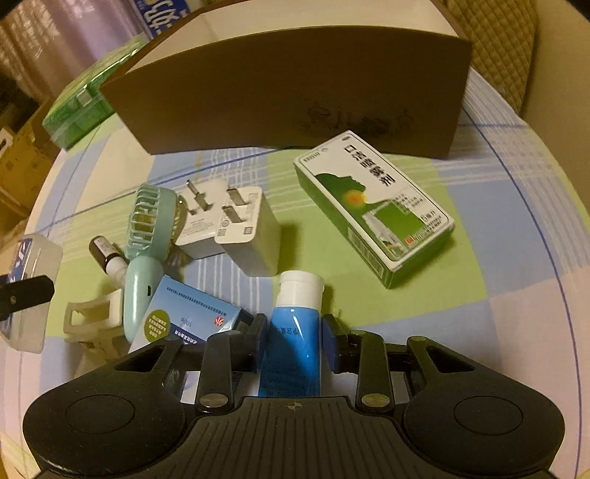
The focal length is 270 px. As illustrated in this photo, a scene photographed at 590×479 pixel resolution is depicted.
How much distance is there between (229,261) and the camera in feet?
0.68

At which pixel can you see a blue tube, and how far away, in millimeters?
(293, 339), 126 millimeters

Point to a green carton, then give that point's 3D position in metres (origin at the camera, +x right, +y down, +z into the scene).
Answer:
[372,206], at (0.049, -0.030, 0.167)

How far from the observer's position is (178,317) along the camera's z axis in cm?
14.9

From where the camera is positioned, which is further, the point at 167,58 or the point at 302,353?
the point at 167,58

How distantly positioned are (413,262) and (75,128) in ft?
2.02

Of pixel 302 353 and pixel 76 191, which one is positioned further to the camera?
pixel 76 191

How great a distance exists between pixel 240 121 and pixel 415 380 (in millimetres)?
240

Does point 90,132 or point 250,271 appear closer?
point 250,271

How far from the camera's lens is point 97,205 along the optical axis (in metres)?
0.29

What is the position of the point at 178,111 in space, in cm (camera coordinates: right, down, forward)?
(-11.3, -13.9, 22.5)

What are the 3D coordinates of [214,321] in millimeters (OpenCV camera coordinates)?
(-44, 37, 144)

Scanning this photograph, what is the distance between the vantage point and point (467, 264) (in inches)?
6.55

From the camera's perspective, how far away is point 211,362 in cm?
7.5

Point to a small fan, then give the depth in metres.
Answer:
(148, 240), 0.183 metres

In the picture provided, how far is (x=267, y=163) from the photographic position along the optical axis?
24.8 cm

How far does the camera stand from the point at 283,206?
22.1 centimetres

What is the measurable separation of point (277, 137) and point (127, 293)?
0.19 meters

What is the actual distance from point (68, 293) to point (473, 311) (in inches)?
15.21

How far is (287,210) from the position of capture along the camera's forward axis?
21.8 centimetres
